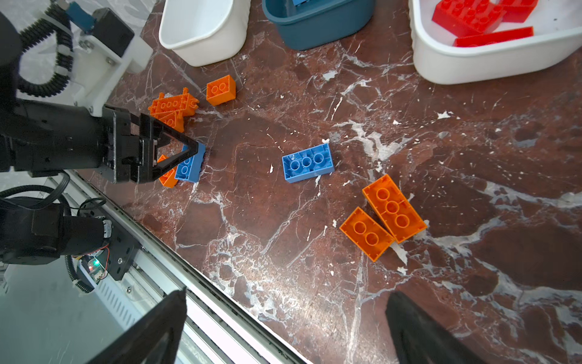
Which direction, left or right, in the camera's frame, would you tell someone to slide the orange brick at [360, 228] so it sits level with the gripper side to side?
left
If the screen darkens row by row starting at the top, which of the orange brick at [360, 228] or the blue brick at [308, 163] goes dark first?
the blue brick
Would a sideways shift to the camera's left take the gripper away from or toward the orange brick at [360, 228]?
away from
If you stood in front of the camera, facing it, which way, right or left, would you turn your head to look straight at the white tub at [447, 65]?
left
